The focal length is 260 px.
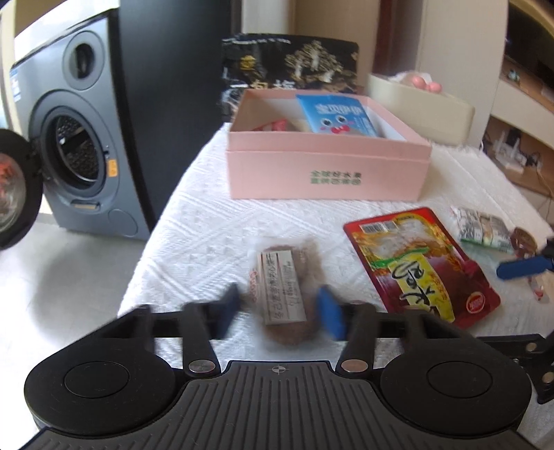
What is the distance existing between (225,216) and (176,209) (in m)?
0.051

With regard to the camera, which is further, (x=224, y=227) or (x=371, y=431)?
(x=224, y=227)

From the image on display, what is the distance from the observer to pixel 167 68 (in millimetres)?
512

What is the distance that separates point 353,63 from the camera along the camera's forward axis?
37.3 centimetres

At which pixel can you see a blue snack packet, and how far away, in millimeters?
[337, 115], 286 millimeters

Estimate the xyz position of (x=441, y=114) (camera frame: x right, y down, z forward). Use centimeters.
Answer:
(30.8, -21.4, 37.9)

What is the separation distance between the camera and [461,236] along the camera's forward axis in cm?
20.5

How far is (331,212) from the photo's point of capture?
0.235 meters

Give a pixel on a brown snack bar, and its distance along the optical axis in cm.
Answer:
(287, 294), 15.5 cm

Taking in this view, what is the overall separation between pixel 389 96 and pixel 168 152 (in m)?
0.597

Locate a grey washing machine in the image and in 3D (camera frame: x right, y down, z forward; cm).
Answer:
[74, 138], at (-78.2, -34.9, 72.6)

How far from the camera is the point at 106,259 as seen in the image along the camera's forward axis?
0.873 m

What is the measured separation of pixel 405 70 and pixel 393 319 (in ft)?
3.869

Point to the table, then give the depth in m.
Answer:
(194, 221), 0.221 m

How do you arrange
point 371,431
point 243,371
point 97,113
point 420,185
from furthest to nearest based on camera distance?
point 97,113 → point 420,185 → point 243,371 → point 371,431

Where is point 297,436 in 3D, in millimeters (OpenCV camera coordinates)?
(4, 41, 39)

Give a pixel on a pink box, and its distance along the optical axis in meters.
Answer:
(327, 155), 0.218 meters

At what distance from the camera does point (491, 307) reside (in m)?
0.139

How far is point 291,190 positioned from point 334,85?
27.8 cm

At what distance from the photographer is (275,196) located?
0.245m

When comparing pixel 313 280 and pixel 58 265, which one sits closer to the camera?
pixel 313 280

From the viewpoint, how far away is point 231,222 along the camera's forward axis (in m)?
0.221
